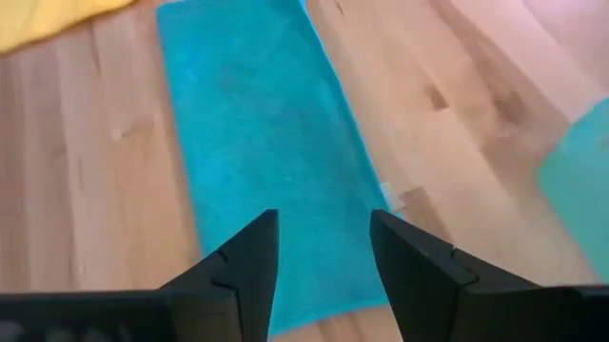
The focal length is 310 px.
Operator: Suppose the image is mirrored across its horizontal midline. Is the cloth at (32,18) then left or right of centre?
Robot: left
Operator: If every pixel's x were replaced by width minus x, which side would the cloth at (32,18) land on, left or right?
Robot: right
